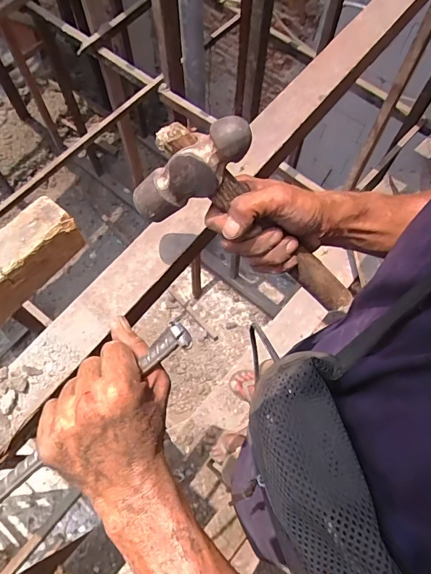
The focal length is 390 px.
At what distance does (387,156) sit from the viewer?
194.0cm

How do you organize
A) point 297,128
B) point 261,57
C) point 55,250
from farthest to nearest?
point 261,57, point 297,128, point 55,250

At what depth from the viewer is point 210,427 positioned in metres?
1.377

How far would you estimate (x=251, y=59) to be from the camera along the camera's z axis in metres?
1.688

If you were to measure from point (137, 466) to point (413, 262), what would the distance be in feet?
0.794

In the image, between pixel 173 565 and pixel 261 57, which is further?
pixel 261 57

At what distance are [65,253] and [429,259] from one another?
0.379 metres

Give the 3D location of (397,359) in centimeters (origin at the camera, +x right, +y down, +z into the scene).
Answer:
(10.5, 4.2, 22.7)

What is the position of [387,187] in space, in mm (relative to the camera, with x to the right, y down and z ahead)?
(793, -460, 1812)

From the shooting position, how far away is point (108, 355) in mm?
290

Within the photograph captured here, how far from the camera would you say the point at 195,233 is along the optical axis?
43.7 centimetres

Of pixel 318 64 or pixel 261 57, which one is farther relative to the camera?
pixel 261 57

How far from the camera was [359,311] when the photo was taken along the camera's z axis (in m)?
0.388

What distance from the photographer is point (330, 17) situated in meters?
1.984

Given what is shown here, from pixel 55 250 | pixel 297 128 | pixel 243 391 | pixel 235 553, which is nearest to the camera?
pixel 55 250

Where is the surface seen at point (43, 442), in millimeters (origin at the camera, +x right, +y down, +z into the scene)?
(-115, 104, 263)

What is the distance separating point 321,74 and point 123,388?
0.485 meters

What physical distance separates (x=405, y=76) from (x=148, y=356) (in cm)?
137.4

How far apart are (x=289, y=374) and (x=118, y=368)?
119 millimetres

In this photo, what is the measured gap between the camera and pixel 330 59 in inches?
21.13

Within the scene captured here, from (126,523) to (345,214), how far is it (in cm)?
31.8

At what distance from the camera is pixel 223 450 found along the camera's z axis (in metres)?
1.315

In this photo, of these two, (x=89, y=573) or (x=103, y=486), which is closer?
(x=103, y=486)
